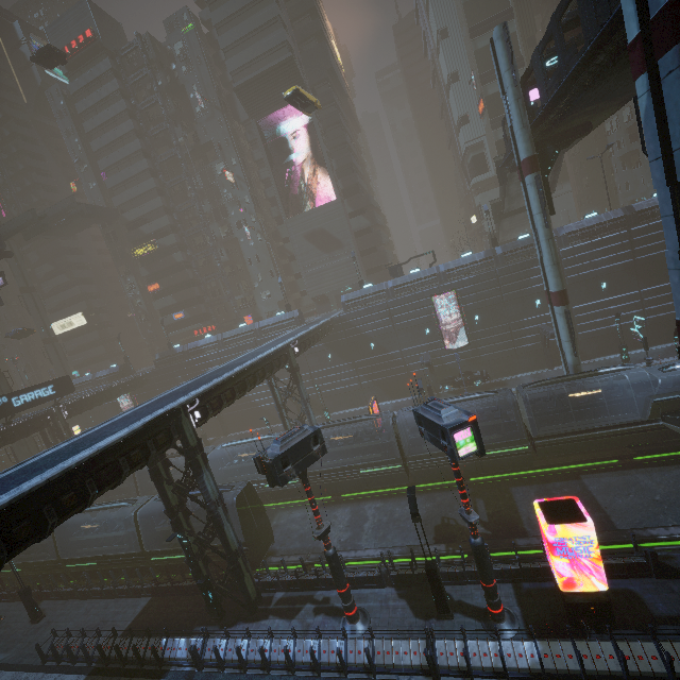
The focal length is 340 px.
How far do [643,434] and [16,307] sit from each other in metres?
112

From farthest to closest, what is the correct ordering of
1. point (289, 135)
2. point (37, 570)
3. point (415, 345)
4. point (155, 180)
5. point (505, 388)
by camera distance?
point (289, 135)
point (155, 180)
point (415, 345)
point (505, 388)
point (37, 570)

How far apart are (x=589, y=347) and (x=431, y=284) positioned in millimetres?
17460

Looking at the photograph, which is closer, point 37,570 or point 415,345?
point 37,570

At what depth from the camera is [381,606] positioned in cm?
1608

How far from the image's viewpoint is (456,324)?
38.3 meters

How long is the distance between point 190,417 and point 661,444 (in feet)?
89.0

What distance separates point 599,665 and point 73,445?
20.1 metres

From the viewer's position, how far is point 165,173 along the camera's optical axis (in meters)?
56.5

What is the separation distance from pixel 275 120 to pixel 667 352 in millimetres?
69143

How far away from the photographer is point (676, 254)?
11039mm

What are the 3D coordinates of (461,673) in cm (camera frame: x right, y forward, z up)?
(444, 1241, -1215)

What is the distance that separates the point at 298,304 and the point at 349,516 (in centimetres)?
3832

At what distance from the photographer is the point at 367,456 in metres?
25.0

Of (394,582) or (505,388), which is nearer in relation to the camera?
(394,582)

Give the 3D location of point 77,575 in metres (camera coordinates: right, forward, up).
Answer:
(-19.69, 25.45, -17.62)

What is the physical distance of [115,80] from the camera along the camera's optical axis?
51938 mm

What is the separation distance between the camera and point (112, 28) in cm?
5391

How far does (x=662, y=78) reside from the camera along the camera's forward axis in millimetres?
9711

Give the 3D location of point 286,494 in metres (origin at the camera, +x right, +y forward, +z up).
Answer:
(-4.34, 27.48, -12.50)

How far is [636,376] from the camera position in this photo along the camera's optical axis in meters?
29.4

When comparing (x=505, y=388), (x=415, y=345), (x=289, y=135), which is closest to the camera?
(x=505, y=388)

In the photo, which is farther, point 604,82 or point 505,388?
point 505,388
